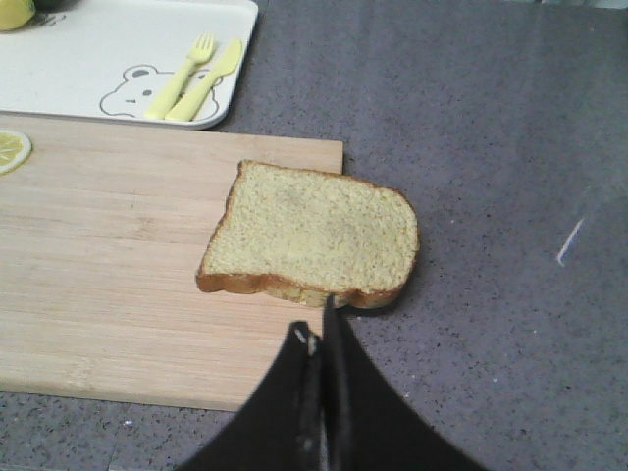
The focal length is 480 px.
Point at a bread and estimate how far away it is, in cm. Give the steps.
Pixel: (301, 235)
Edge pixels: (218, 224), (415, 256)
Size in the image = √((415 − 218)² + (256 − 224)²) = 200 px
True size ≈ 13.8 cm
Depth = focal length × true size / size in the image = 480 × 13.8 / 200 = 33.1 cm
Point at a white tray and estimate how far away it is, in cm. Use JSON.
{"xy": [92, 59], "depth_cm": 52.7}
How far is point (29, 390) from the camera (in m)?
0.284
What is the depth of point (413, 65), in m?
0.549
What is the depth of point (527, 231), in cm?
38.6
